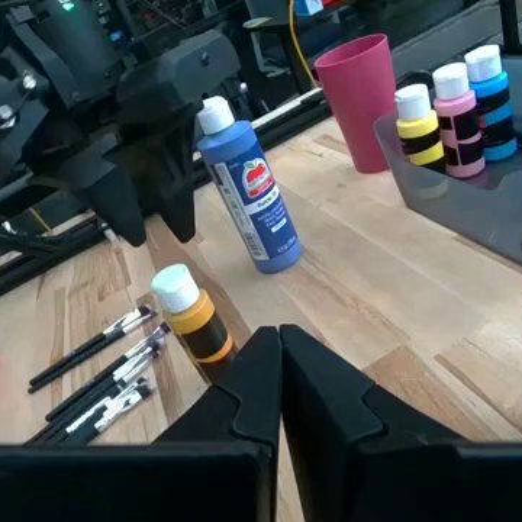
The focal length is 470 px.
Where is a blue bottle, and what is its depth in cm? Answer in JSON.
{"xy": [228, 144], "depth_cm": 38.4}
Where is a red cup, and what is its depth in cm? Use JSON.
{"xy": [354, 65], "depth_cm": 46.0}
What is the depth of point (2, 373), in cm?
50.3
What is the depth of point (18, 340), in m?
0.554
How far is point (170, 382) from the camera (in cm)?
38.1
